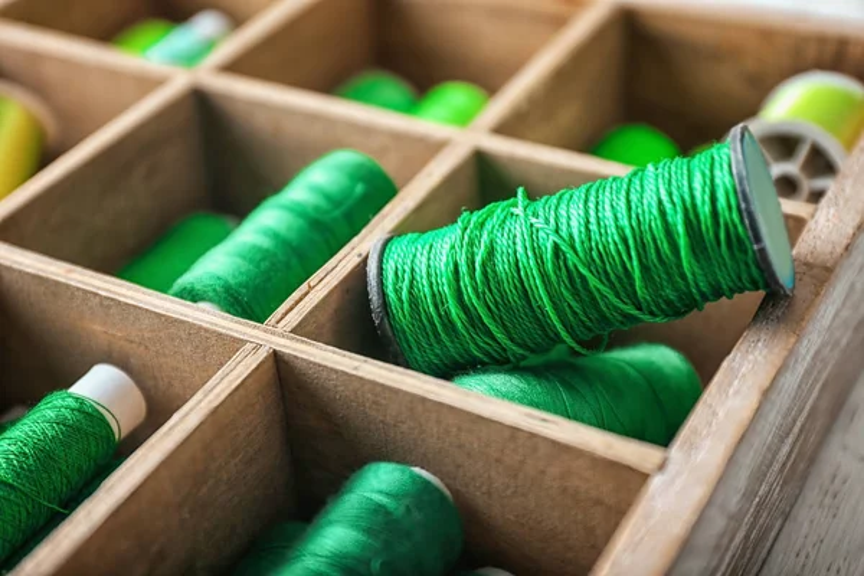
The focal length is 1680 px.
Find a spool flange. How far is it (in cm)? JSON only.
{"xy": [799, 157], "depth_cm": 33.0}
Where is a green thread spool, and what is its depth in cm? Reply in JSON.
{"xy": [581, 262], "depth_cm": 25.3}
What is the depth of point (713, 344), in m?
0.300
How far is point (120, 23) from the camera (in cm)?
40.3
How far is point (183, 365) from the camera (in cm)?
26.6
